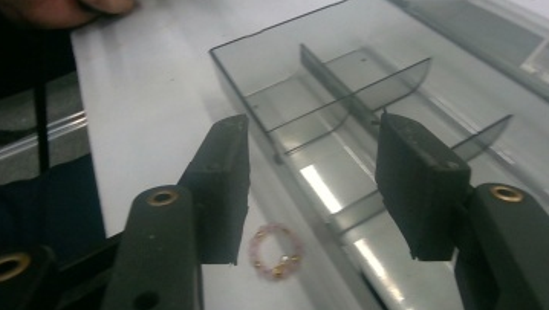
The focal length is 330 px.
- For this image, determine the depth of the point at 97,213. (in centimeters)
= 30.7
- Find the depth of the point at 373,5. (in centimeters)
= 22.4
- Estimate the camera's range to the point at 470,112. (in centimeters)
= 20.0
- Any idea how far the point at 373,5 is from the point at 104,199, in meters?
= 0.213
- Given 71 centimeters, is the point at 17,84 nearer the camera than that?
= No
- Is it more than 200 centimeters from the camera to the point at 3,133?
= No
